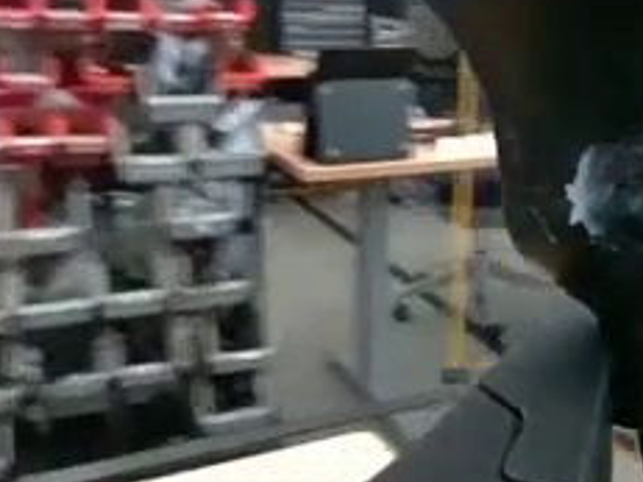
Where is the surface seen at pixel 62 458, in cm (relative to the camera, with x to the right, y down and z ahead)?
(-54.5, 47.4, 224.6)

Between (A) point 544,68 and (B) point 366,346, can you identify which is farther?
(B) point 366,346

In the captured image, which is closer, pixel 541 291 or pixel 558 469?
pixel 558 469

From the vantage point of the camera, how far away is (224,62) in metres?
2.122

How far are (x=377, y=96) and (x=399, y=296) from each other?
1327mm

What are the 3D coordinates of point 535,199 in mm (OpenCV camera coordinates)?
(21, -4, 86)

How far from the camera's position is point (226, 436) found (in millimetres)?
2297

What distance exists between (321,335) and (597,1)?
311.6 centimetres

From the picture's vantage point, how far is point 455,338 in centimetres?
302.4

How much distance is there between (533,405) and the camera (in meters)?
0.070

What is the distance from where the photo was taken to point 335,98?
2123mm

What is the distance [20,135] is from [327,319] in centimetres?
146.7

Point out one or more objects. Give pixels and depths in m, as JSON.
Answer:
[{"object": "black candle stick holder", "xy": [602, 179], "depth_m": 0.079}]

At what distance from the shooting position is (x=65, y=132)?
2102mm

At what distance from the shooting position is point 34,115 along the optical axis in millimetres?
2110

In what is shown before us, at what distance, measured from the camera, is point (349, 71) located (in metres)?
2.121

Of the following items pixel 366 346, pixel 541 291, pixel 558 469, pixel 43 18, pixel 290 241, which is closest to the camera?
pixel 558 469
